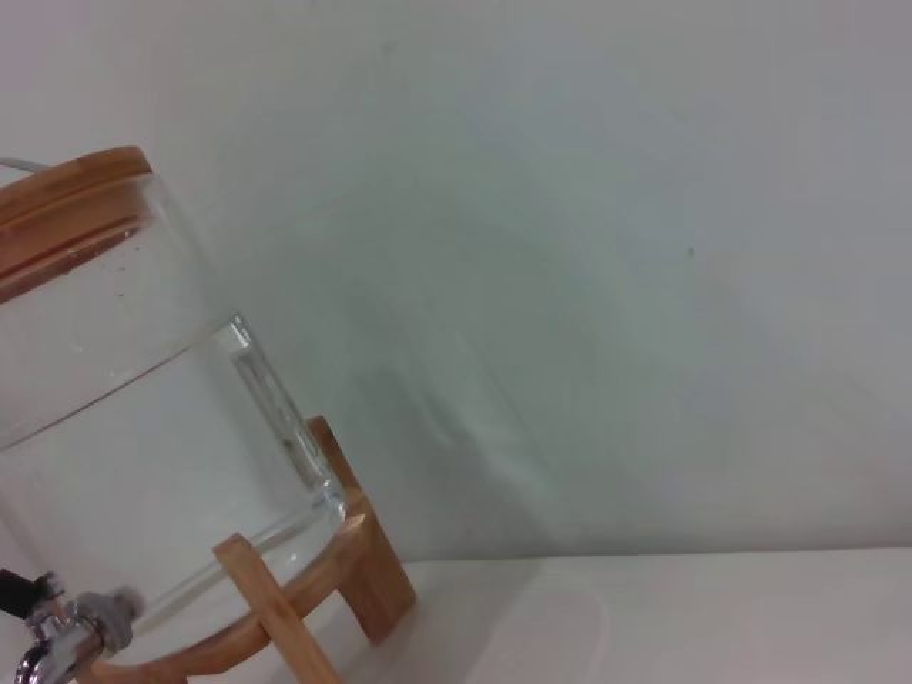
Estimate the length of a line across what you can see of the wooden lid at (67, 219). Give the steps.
Real size ≈ 4.1 cm
Endpoints: (44, 172), (87, 260)
Apparent size = √((87 − 44)² + (260 − 172)²) = 98 px
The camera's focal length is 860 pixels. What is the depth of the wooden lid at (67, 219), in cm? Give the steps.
Distance from the camera = focal length × real size / apparent size = 860 × 4.1 / 98 = 36.0 cm
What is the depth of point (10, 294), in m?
0.377
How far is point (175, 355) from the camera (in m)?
0.407
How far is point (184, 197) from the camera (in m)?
0.587
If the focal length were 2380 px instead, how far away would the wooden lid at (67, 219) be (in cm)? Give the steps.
Distance from the camera = focal length × real size / apparent size = 2380 × 4.1 / 98 = 99.6 cm
